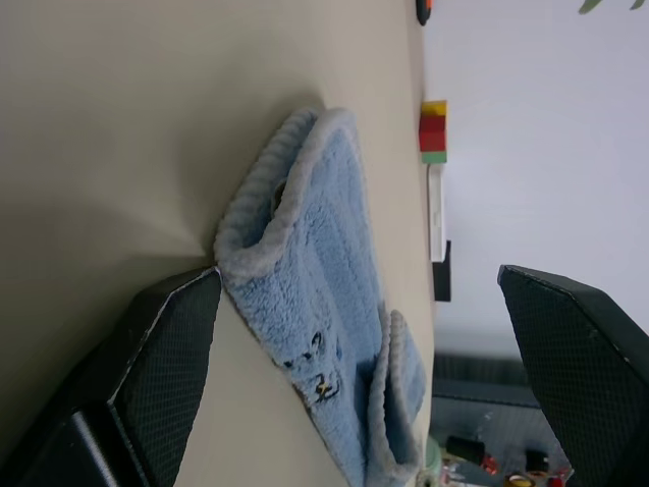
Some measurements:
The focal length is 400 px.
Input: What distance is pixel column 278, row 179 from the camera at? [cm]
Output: approx. 11 centimetres
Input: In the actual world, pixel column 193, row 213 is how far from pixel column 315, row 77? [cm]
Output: approx. 9 centimetres
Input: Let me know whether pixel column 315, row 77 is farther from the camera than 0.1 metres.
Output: yes
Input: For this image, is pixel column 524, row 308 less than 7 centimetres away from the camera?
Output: no
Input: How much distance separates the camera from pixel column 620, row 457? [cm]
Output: approx. 6 centimetres
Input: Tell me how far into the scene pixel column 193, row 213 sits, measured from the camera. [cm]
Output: approx. 9 centimetres
